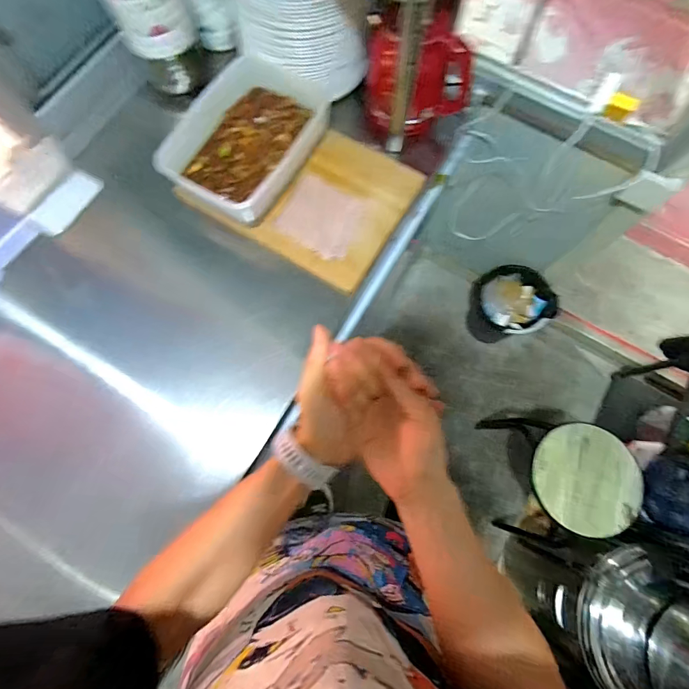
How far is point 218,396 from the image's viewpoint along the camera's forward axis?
1400mm

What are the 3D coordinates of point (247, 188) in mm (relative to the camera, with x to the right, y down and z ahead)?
(-194, -311, 749)

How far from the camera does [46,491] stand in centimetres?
109.0

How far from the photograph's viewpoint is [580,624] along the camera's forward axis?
0.915 metres

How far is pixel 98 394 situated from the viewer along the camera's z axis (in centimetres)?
114.8

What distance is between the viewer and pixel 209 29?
82.8 centimetres

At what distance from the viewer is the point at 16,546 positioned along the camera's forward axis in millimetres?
1059

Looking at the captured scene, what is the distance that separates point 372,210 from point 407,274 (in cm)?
92.5

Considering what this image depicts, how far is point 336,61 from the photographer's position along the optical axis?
73.9 centimetres

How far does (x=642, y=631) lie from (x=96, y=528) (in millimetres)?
1522

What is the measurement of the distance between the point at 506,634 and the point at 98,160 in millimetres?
1048

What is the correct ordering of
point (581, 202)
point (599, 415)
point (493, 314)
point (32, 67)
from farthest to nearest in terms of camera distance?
point (599, 415) → point (493, 314) → point (581, 202) → point (32, 67)

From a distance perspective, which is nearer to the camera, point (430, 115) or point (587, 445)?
point (430, 115)

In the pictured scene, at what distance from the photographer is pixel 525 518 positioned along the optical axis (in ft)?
4.495

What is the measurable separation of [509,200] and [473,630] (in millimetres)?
1040

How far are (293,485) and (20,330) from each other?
91.2 cm

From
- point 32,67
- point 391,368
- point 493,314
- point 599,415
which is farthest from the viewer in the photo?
point 599,415

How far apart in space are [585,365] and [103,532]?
1.889 metres

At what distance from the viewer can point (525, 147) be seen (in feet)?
3.134

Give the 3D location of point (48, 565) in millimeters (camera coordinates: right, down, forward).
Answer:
(-885, 663, 1125)

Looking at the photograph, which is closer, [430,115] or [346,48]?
[346,48]

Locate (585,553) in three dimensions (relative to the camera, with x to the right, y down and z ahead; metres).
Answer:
(0.644, 0.558, 1.005)

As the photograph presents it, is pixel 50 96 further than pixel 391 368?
Yes
